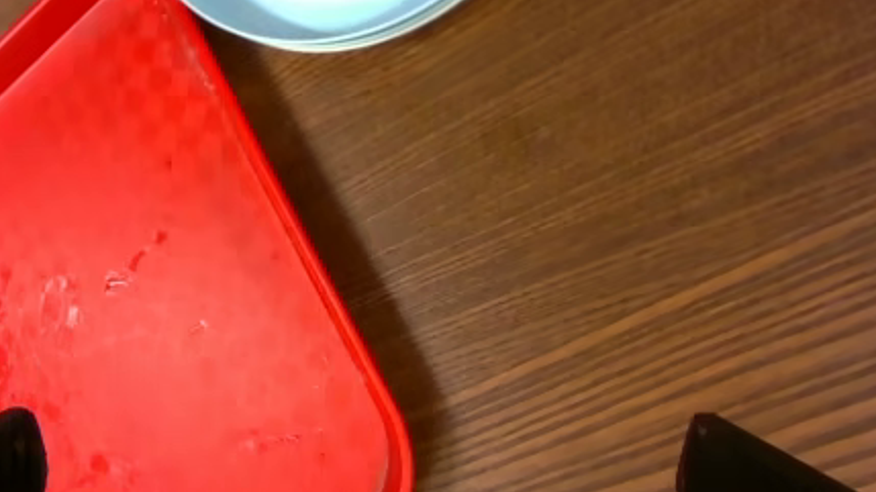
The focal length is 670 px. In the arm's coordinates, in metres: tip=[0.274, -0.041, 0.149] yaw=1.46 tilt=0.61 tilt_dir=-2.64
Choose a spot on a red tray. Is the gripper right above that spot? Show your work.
Red tray: pixel (62, 266)
Where the gripper would land: (526, 320)
Error right in the image ≈ -0.227 m
Error up in the image ≈ 0.015 m
Image right, in the arm's axes = (cos(yaw), sin(yaw)) = (cos(1.46), sin(1.46)) = (0.111, 0.994)
Image up, in the arm's axes = (-sin(yaw), cos(yaw)) = (-0.994, 0.111)
Move = error right * image right + error up * image up = -0.227 * (0.111, 0.994) + 0.015 * (-0.994, 0.111) = (-0.040, -0.224) m
Goal = tip + move = (0.274, -0.041) + (-0.040, -0.224) = (0.234, -0.265) m
Length of the move = sqrt((-0.040)^2 + (-0.224)^2) = 0.228 m
Lined up (within 0.02 m)? 0.228 >= 0.02, so no
